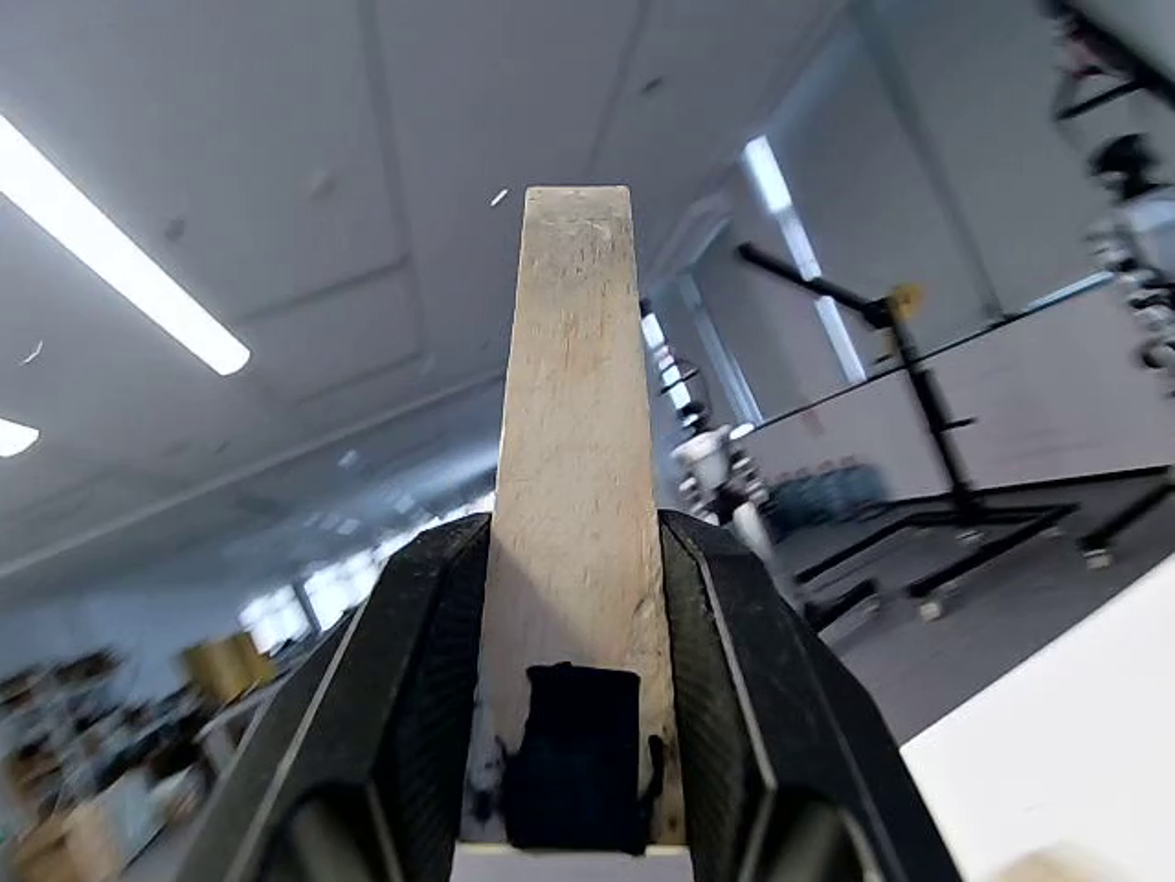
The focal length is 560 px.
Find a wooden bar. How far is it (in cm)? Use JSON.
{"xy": [575, 386], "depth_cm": 10.4}
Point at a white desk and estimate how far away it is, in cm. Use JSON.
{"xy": [1084, 708], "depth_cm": 45.6}
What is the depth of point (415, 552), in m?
0.076
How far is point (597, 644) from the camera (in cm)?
7.9
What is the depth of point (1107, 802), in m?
0.366
